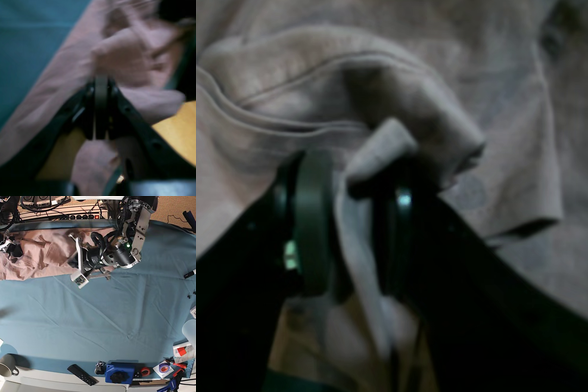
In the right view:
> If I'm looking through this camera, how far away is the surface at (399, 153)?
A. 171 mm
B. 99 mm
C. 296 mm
B
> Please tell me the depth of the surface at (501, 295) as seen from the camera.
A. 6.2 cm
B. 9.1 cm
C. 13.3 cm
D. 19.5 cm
A
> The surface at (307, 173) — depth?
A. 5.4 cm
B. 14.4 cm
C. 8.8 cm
C
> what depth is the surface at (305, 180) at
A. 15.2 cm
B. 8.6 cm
B
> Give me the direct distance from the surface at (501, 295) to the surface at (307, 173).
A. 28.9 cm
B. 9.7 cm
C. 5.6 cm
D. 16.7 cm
C
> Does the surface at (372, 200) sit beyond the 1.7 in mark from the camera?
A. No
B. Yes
B
